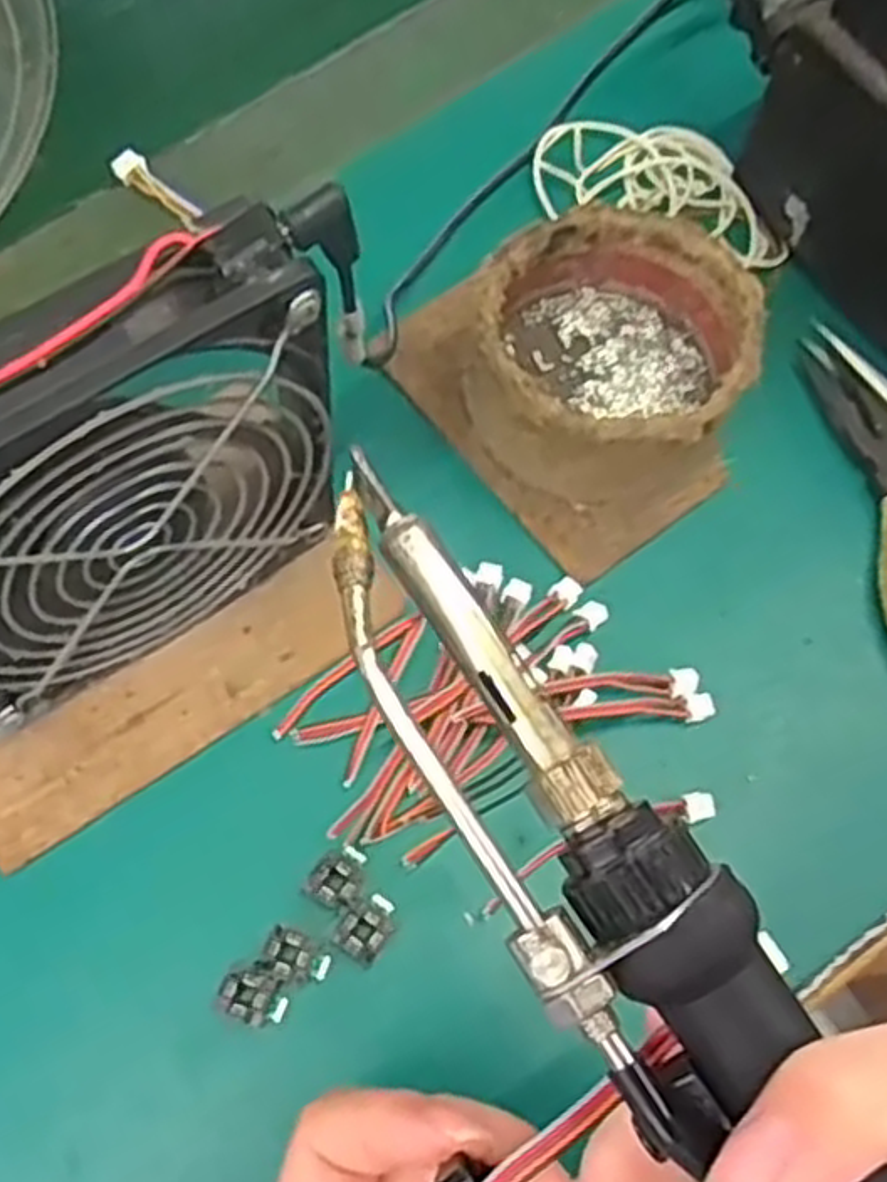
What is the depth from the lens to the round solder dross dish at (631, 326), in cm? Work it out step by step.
Opposite edges: (479, 317), (765, 317)
True size across the view: about 8.9 cm
Size in the image = 765 - 479 = 286 px
Focal length: about 1080 px
Distance = focal length * true size / size in the image = 1080 * 8.9 / 286 = 33.6 cm
